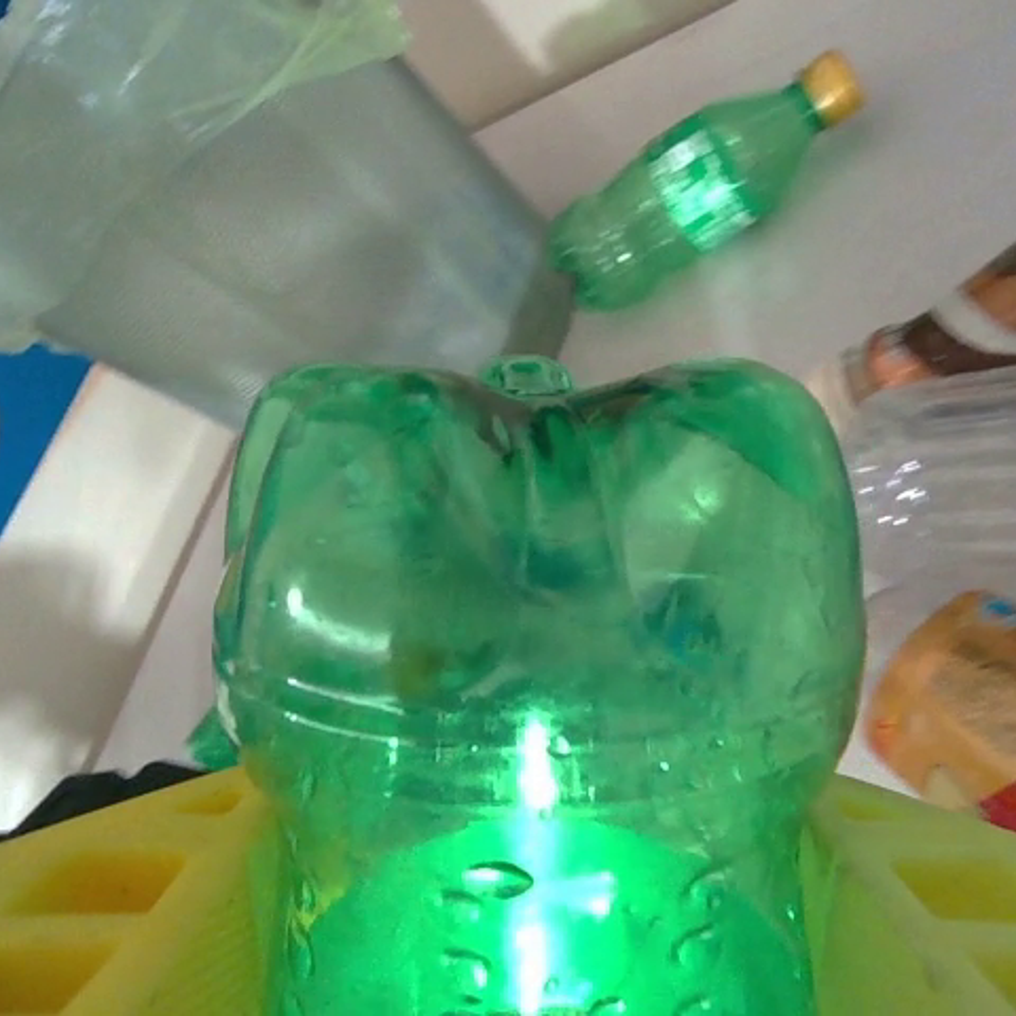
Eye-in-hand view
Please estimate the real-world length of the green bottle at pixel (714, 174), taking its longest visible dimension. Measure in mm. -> 155 mm.
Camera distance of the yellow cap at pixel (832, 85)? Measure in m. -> 0.360 m.
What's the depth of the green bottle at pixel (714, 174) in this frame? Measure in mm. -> 376 mm.
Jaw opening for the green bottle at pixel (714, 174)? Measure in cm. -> 5.7 cm.
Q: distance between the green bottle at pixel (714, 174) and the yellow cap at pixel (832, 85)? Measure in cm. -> 6.1 cm.
